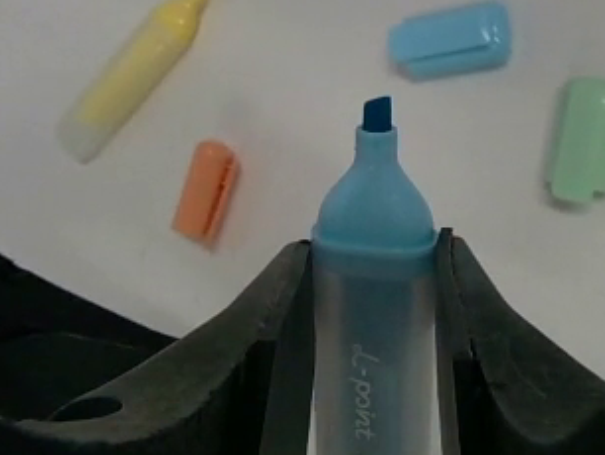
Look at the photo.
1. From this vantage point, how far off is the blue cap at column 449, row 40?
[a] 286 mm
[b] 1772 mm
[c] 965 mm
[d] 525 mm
[a]
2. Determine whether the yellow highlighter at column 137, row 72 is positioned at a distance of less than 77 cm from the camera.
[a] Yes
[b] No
[a]
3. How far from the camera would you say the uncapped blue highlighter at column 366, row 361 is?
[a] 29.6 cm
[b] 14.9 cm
[b]
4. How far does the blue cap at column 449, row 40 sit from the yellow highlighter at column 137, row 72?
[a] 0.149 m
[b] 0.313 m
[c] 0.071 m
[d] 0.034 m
[a]
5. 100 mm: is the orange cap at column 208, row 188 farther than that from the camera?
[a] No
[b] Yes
[b]
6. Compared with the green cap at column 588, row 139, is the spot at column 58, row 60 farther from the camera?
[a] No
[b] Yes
[b]
